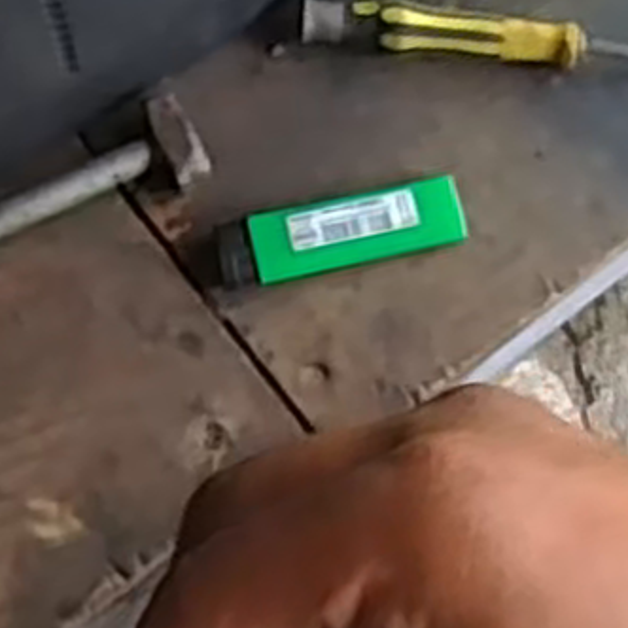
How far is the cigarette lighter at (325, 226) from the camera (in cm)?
48.2
